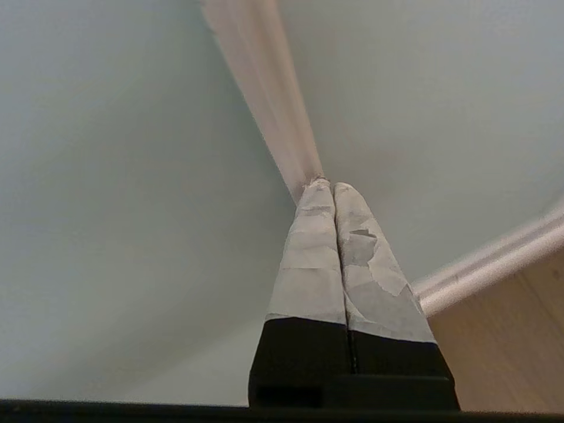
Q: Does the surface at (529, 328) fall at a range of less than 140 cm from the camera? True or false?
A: true
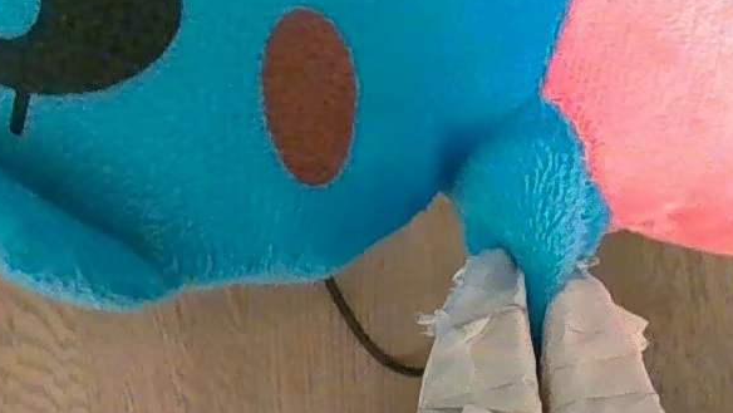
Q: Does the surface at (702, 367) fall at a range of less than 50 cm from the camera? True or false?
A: false
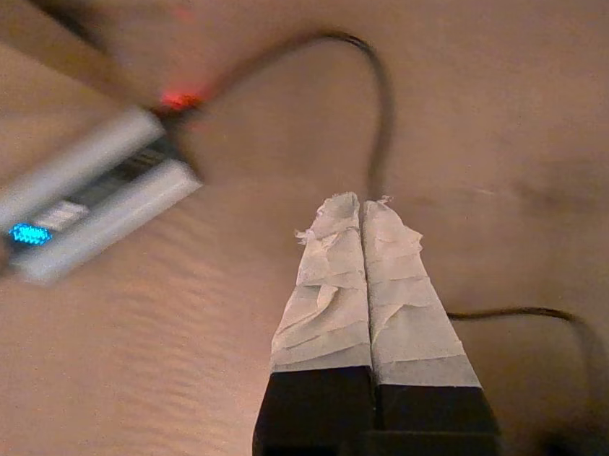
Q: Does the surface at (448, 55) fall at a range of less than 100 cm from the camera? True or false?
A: true
